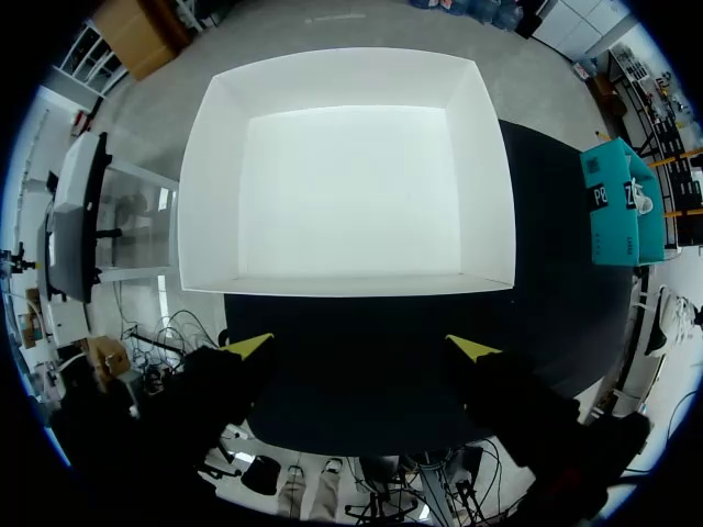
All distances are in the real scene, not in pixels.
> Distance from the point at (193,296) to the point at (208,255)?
121.5 cm.
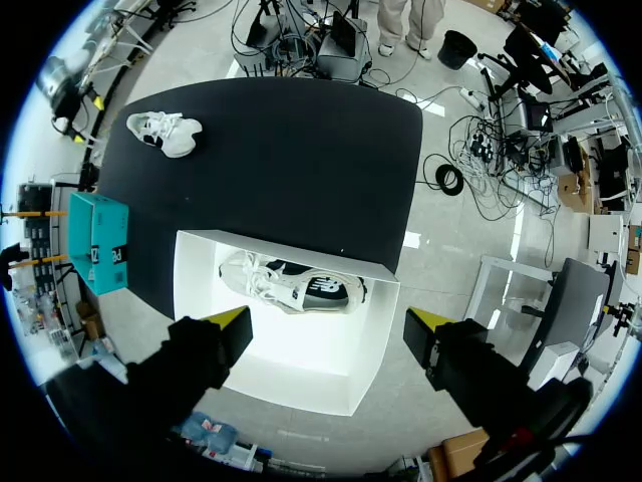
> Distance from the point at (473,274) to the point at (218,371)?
153.8 cm.
